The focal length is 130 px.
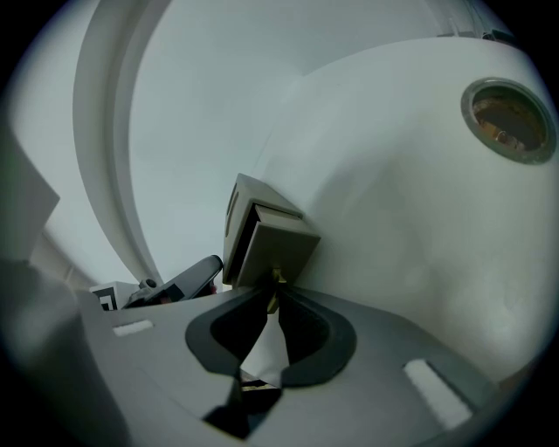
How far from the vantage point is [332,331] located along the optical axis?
0.046 metres

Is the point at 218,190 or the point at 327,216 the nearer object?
the point at 327,216

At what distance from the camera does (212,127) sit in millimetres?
367

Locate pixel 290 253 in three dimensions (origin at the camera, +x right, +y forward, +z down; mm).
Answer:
(11, 113, 28)

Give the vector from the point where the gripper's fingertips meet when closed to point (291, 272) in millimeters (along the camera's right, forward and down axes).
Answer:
(20, 15, -4)

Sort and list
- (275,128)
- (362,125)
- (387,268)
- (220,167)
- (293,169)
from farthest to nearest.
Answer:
(220,167)
(275,128)
(293,169)
(362,125)
(387,268)

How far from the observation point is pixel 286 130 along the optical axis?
0.281 meters

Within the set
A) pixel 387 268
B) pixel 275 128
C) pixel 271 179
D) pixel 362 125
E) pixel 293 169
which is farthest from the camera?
pixel 275 128

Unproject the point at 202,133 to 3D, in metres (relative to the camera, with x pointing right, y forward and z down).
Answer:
(-0.264, 0.372, -0.310)

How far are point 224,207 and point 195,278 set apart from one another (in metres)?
0.535

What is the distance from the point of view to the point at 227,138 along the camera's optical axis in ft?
1.323

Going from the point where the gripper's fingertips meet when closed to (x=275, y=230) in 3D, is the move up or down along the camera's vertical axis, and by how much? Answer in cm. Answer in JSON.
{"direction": "up", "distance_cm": 4.6}

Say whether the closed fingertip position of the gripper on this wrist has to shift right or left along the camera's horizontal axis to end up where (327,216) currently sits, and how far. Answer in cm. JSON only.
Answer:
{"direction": "right", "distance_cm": 5.4}

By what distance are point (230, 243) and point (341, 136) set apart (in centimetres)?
17.6

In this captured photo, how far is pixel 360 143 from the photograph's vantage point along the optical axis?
97 millimetres

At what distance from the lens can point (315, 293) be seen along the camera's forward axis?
0.282 feet

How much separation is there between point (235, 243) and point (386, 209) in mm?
140

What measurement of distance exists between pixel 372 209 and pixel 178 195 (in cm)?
70.1

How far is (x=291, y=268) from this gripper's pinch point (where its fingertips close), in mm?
25

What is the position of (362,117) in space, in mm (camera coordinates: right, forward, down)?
(83, 96, -102)

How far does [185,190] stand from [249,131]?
381 mm

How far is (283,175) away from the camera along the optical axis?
230 millimetres

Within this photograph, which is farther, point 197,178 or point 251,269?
point 197,178

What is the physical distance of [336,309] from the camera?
0.062 meters

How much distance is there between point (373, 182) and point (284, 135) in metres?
0.268

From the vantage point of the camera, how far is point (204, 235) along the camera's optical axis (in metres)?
0.731
